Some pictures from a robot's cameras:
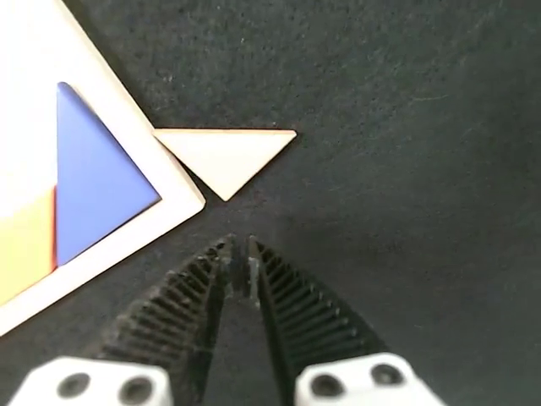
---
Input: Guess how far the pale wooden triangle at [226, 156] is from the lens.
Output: 15.1 centimetres
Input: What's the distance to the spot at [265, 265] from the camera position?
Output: 11.6 centimetres
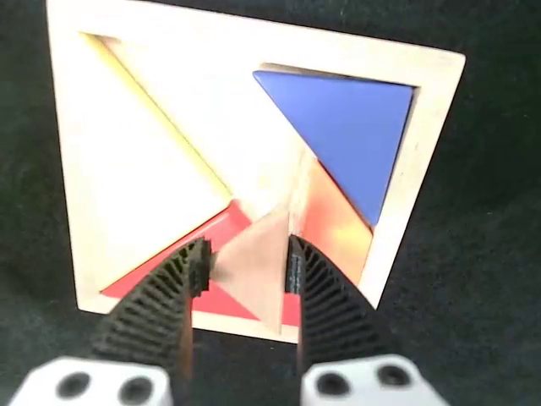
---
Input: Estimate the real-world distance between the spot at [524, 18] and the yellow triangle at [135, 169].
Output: 14.1 centimetres
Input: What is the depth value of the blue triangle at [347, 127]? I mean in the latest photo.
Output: 13.5 centimetres
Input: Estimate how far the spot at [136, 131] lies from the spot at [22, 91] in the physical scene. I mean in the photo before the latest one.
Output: 4.0 centimetres
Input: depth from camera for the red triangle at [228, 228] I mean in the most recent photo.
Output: 15.6 centimetres
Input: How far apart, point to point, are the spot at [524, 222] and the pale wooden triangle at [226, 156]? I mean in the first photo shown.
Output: 14.1 centimetres
